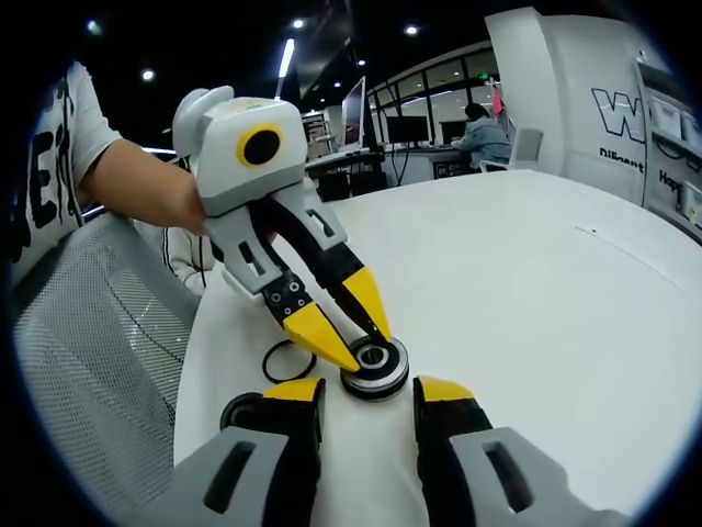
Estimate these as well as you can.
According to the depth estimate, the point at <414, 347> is 158 mm from the camera.
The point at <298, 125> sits 102 mm from the camera.
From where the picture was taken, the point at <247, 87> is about 2673 mm away.
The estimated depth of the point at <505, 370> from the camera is 121 mm.
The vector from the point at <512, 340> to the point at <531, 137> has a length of 1913 mm.
